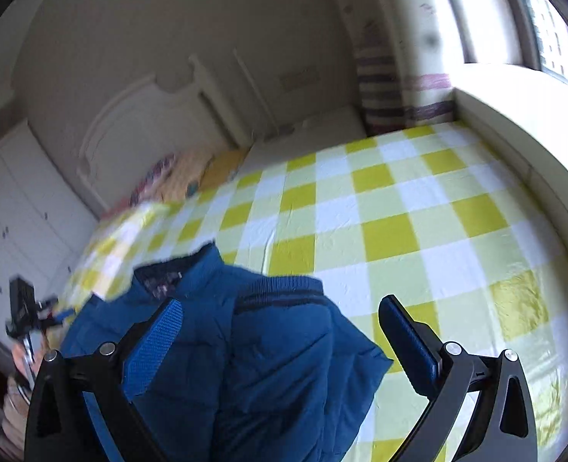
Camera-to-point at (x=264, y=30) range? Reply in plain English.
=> Roughly 76.5 centimeters from the viewpoint.
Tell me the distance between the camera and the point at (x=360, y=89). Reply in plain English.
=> Its depth is about 69.9 centimeters.
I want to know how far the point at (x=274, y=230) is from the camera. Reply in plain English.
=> Somewhere near 32.5 centimeters.
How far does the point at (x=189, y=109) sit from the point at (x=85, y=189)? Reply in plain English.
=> That's roughly 144.5 centimeters.
